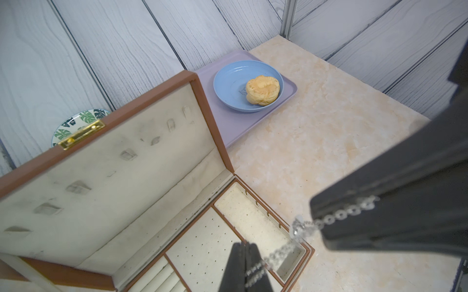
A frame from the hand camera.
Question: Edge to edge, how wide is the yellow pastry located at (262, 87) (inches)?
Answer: 3.4 inches

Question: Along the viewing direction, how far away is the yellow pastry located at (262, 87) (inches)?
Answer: 17.1 inches

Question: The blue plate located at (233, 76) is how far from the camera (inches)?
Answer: 20.0 inches

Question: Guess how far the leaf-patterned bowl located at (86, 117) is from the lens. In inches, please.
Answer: 15.0 inches

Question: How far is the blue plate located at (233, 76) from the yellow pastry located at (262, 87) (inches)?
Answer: 5.0 inches

